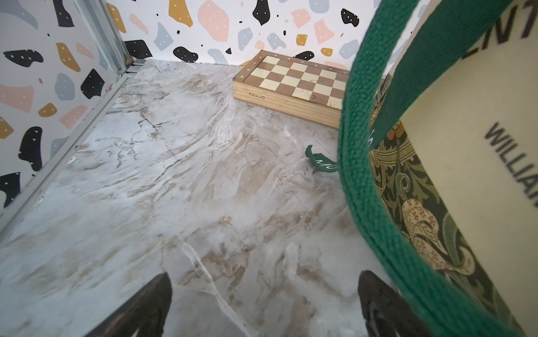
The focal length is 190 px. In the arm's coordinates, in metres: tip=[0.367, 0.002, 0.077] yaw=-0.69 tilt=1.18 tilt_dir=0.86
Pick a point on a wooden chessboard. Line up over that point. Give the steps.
Wooden chessboard: pixel (294, 84)
Spot straight below the gripper: (261, 305)
Error right in the image: about 0.046 m
Error up in the image: about 0.256 m
Image right, in the arm's axes = (cos(yaw), sin(yaw)) = (cos(-0.69), sin(-0.69)) = (0.771, -0.637)
Image up, in the arm's axes = (-sin(yaw), cos(yaw)) = (0.637, 0.771)
Move = error right * image right + error up * image up = 0.046 * (0.771, -0.637) + 0.256 * (0.637, 0.771) = (0.199, 0.168) m
New position = tip + move = (0.367, 0.002) + (0.199, 0.168) = (0.566, 0.170) m
Length of the move = sqrt(0.199^2 + 0.168^2) = 0.260 m
Lined up already (within 0.02 m)? 0.260 >= 0.02, so no
